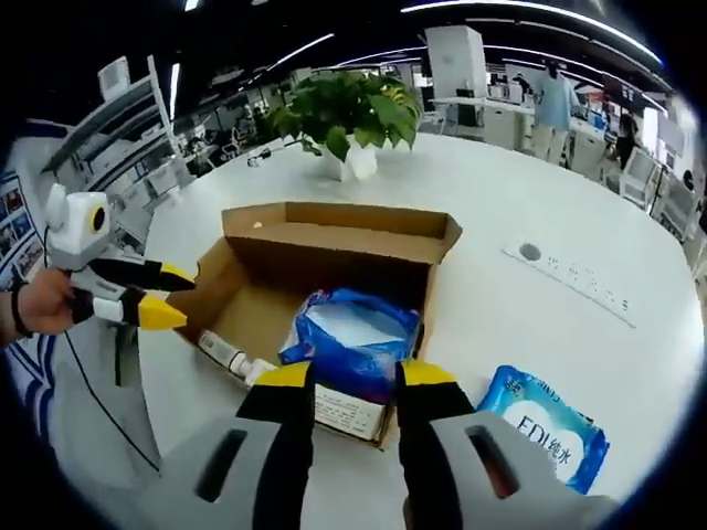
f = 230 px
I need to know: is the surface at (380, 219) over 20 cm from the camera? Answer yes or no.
yes

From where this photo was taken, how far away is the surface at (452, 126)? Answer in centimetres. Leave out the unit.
355.8

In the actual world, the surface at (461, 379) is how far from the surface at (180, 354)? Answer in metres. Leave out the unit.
0.381

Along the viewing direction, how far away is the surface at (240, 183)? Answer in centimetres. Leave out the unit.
80.0

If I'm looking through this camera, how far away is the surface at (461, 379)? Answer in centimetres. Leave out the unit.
19.5

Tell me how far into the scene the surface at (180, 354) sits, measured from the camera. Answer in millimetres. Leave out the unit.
263

